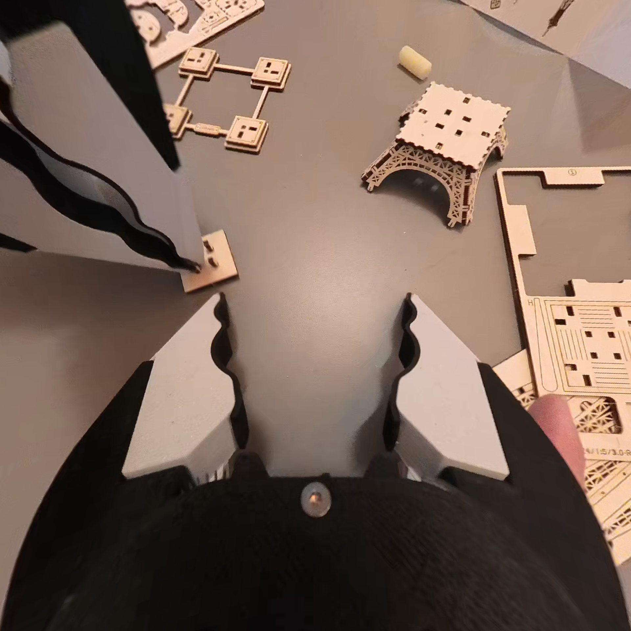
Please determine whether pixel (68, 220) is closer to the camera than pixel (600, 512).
yes

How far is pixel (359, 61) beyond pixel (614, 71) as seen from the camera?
0.045 m, approximately.

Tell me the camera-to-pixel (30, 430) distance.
That's 0.141 m.

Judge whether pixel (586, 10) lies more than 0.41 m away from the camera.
no

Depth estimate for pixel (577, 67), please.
Approximately 0.190 m.

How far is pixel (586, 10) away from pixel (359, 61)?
~0.150 m

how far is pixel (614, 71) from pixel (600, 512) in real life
The distance is about 0.241 m.

